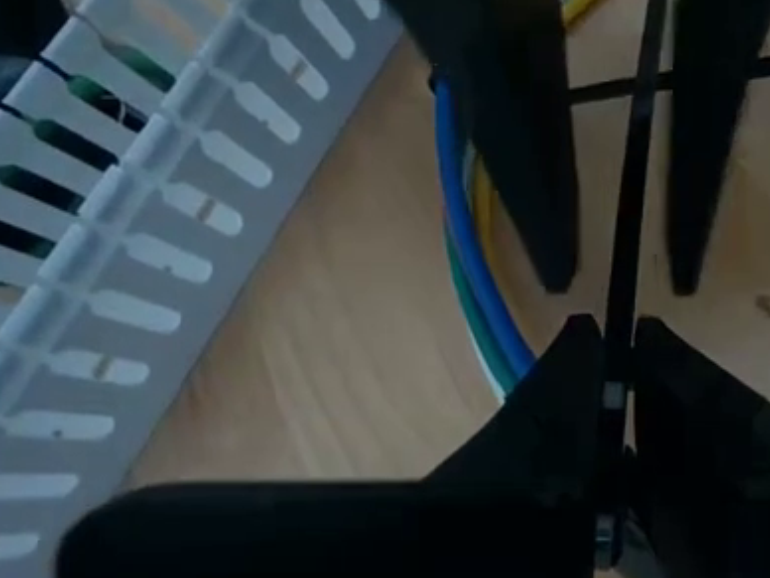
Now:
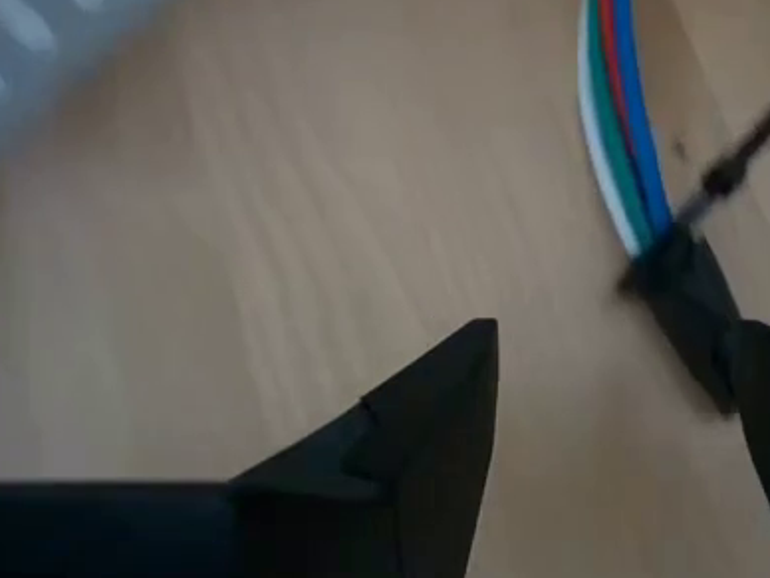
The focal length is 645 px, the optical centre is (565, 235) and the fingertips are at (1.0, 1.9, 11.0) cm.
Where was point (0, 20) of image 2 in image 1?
[64, 436]
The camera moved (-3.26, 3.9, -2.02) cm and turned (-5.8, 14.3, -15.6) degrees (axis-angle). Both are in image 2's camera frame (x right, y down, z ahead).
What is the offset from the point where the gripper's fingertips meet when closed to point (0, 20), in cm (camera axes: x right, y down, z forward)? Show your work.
Match in image 1: (64, 436)
Lens distortion: small
With the camera's turn undone = (64, 436) rotated by (5.8, -14.3, 15.6) degrees = (-291, 210)
Disparity in x = -291 - 0 = -291 px
Pixels from centre = -291 - 565 = -856 px
Depth = (focal length * move right - pixels from centre * move ahead) / disparity = (645 * (-3.26) - (-856) * (-2.02)) / (-291) = (-2102.7 - 1729.12) / (-291) = -3831.82 / (-291) = 13.2 cm
Right of the camera ~ -11.7 cm
Down from the camera ~ -4.5 cm
From the fingertips = (right, down, depth) - fingertips = (-11.7, -4.5, 13.2) - (1.0, 1.9, 11.0) = (-12.7, -6.4, 2.2) cm
Would closing now pinch that exact spot? no
